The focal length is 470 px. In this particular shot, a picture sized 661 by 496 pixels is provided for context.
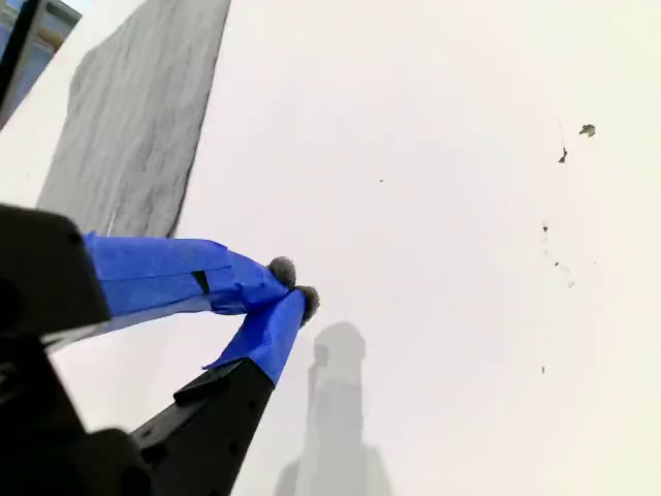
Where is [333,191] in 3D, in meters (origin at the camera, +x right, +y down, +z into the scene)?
(-0.001, -0.022, 0.180)

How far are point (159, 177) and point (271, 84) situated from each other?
0.10 metres

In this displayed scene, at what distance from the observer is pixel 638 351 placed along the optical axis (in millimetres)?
99

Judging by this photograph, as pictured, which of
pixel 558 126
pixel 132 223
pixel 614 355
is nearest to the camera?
pixel 614 355

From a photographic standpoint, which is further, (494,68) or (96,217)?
(96,217)

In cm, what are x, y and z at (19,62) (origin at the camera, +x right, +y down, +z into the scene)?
(-106.5, -62.4, 157.3)

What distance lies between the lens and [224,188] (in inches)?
9.25

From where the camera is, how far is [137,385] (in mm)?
232

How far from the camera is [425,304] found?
13.8 centimetres

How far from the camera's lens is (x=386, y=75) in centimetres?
18.0

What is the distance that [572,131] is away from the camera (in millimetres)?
123

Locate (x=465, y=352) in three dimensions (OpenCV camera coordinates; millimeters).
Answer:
(35, 28, 125)

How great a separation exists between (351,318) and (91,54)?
1.579 feet

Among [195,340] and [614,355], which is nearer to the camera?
[614,355]

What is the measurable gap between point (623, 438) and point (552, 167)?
0.07m

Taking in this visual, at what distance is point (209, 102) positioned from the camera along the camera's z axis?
27.7cm

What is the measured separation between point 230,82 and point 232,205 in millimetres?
85

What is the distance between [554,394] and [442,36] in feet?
0.41

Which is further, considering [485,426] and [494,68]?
[494,68]

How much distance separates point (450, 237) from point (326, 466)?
0.08m

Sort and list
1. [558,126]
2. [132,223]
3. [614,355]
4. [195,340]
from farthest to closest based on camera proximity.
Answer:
[132,223] > [195,340] > [558,126] > [614,355]

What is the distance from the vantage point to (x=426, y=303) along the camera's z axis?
13.8cm

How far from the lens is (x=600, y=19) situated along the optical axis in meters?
0.13
